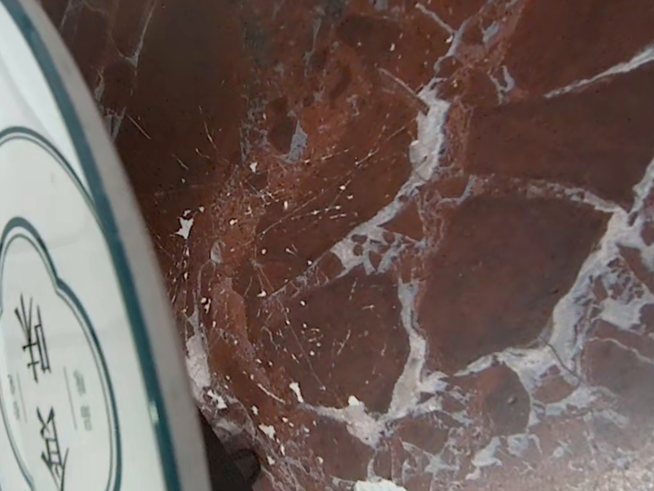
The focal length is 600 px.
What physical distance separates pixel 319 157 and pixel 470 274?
0.084 m

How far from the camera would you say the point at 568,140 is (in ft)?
0.877

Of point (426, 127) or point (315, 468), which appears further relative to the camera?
point (315, 468)

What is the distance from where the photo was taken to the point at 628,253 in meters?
0.268

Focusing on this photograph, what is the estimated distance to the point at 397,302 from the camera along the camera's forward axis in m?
0.297

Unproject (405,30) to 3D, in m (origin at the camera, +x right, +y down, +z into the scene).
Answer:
(0.032, -0.089, 0.278)

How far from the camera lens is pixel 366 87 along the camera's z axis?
0.287 meters

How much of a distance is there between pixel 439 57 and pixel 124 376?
0.204 m

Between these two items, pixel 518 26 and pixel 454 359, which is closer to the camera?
pixel 518 26

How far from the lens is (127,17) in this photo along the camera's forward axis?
317mm

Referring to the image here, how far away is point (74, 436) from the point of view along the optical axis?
0.481 feet

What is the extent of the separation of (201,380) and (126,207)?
0.907 ft

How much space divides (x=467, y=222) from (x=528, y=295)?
3.8 cm

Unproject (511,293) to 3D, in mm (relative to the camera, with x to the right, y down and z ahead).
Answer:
(75, 19, 283)

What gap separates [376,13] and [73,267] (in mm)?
197

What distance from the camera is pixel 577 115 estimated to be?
26.5 cm

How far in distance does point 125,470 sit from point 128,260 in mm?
76

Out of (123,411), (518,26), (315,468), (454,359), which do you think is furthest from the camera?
(315,468)

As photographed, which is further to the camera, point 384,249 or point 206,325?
point 206,325

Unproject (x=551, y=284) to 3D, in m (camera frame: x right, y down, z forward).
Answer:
(0.089, 0.014, 0.278)

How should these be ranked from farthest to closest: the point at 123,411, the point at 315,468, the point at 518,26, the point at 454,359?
1. the point at 315,468
2. the point at 454,359
3. the point at 518,26
4. the point at 123,411

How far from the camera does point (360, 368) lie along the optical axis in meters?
0.307

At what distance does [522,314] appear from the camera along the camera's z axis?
0.927ft
